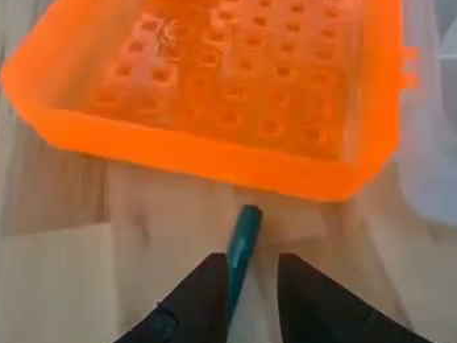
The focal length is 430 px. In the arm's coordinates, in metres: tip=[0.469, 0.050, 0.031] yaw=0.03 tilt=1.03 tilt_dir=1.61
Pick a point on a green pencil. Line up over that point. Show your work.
Green pencil: pixel (241, 244)
Spot straight below the gripper: (254, 312)
Error right in the image ~ -0.003 m
Error up in the image ~ 0.020 m
Image right, in the arm's axes = (cos(yaw), sin(yaw)) = (cos(0.03), sin(0.03)) = (1.000, 0.030)
Image up, in the arm's axes = (-sin(yaw), cos(yaw)) = (-0.030, 1.000)
Move = error right * image right + error up * image up = -0.003 * (1.000, 0.030) + 0.020 * (-0.030, 1.000) = (-0.004, 0.020) m
Target = tip + move = (0.469, 0.050) + (-0.004, 0.020) = (0.465, 0.070) m
Distance to move = sqrt((-0.004)**2 + 0.020**2) = 0.02040 m
Lined up before the move (within 0.02 m)? 0.02040 >= 0.02, so no
